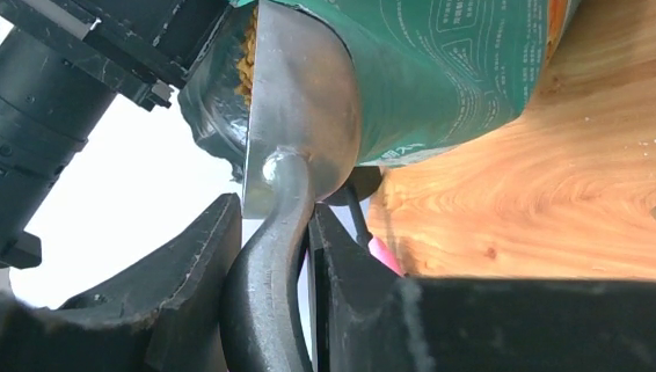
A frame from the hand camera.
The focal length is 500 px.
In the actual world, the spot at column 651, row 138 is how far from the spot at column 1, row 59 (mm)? ~402 mm.
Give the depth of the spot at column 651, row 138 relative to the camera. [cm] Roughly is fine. ~36 cm.
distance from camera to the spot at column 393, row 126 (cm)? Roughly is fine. ~28 cm.
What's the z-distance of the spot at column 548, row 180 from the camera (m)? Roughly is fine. ~0.45 m.
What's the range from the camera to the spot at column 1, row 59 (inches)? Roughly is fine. ~8 in.
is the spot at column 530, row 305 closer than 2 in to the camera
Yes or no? Yes.
